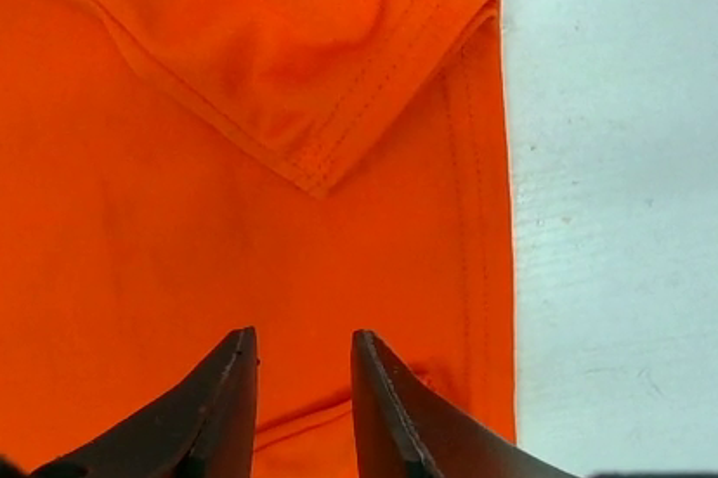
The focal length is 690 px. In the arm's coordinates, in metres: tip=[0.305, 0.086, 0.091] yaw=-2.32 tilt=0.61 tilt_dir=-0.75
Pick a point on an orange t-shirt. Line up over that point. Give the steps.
Orange t-shirt: pixel (77, 123)
Spot straight below the gripper: (303, 253)
Offset right in the image ≈ -0.071 m
Offset up in the image ≈ 0.043 m
Image right, in the arm's axes = (cos(yaw), sin(yaw)) = (cos(-2.32), sin(-2.32)) = (-0.681, -0.732)
Image up, in the arm's axes = (-sin(yaw), cos(yaw)) = (0.732, -0.681)
Move = offset right × image right + offset up × image up = -0.071 × (-0.681, -0.732) + 0.043 × (0.732, -0.681) = (0.080, 0.023) m
New position = tip + move = (0.305, 0.086) + (0.080, 0.023) = (0.385, 0.109) m
Length of the move = √(0.080² + 0.023²) = 0.083 m
Lined up before moving (within 0.02 m)? 0.083 ≥ 0.02, so no
